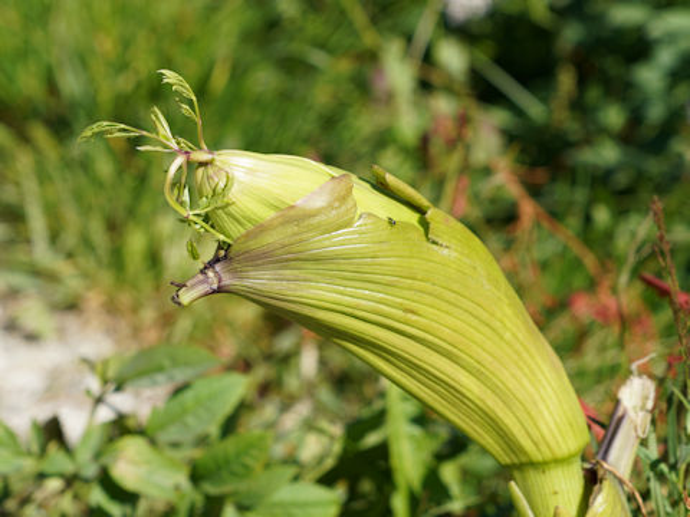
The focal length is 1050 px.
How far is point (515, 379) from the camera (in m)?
0.266
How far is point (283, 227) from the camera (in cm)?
24.3
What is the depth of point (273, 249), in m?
0.245
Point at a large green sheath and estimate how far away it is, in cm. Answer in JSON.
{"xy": [411, 316], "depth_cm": 25.7}
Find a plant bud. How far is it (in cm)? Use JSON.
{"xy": [278, 188], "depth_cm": 24.4}
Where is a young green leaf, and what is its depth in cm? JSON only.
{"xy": [232, 463], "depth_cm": 35.1}
